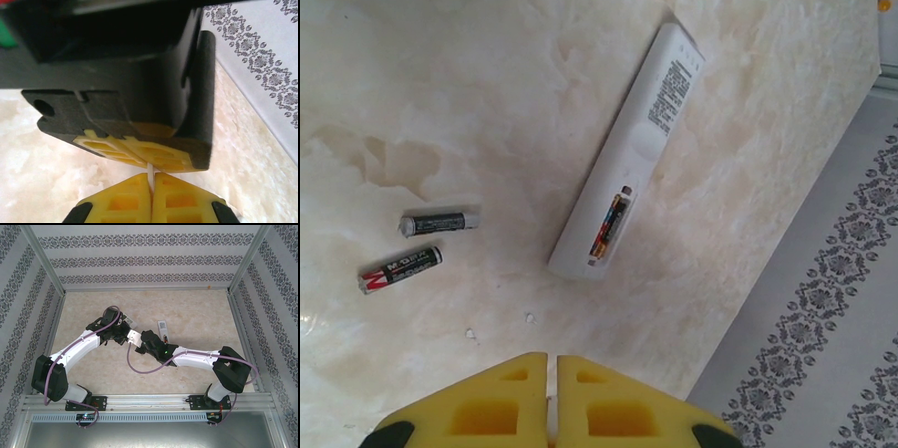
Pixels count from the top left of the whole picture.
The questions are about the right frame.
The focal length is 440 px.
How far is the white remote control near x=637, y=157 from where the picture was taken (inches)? Roughly 11.6 inches from the viewpoint.
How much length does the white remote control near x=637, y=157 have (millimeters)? It's about 180 millimeters long.
